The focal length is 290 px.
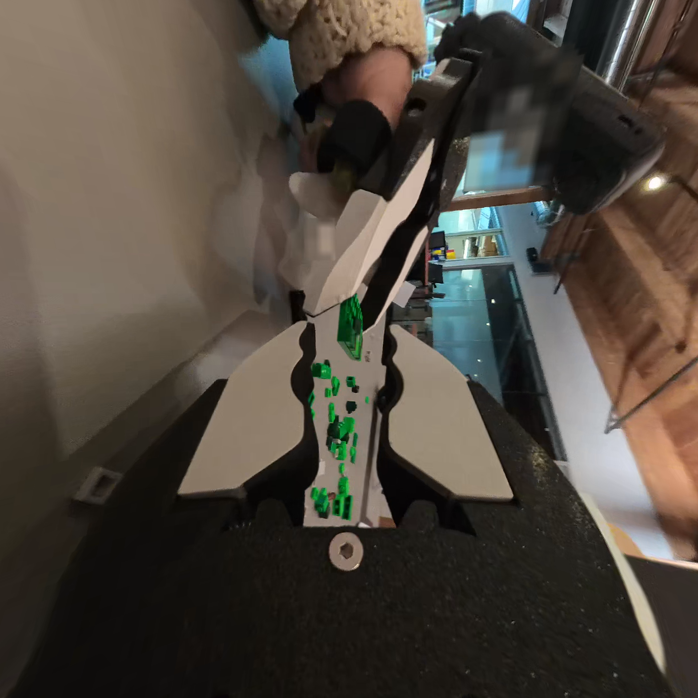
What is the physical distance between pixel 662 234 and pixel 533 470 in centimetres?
508.2

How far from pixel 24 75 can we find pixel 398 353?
11.7 centimetres

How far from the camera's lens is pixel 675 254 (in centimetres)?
322.9

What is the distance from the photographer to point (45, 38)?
6.9cm

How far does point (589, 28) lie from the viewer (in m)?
3.27

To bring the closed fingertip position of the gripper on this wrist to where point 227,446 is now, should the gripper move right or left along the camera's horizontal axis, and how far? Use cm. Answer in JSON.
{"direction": "left", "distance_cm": 3.0}

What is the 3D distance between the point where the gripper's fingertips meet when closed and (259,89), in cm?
14.0

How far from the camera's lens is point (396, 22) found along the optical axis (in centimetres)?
14.7

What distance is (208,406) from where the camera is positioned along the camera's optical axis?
83mm

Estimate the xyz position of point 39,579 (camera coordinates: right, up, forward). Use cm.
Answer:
(-7.1, -5.3, 6.7)

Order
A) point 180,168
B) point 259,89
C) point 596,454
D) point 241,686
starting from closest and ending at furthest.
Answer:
point 241,686
point 180,168
point 259,89
point 596,454

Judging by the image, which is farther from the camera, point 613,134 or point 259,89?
point 259,89

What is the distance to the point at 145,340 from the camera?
0.09m

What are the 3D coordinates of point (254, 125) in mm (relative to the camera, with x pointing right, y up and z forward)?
(-50, 117, 153)

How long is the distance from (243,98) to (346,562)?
0.19 metres

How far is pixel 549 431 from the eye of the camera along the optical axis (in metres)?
3.75

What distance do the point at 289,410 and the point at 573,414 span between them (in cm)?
469.8

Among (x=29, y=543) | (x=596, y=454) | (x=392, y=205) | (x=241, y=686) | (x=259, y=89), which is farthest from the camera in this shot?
(x=596, y=454)

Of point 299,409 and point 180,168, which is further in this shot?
point 180,168

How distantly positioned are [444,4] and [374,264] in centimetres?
731.3

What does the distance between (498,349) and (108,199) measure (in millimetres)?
5177

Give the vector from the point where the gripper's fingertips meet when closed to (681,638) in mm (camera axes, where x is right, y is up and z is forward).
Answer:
(393, -352, 203)

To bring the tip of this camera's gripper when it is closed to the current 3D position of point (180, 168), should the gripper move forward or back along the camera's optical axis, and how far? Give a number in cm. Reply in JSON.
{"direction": "back", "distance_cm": 3.7}

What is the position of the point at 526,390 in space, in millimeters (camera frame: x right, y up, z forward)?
(2513, -594, 4144)

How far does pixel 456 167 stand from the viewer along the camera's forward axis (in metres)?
0.16

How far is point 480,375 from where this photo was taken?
4.47 metres
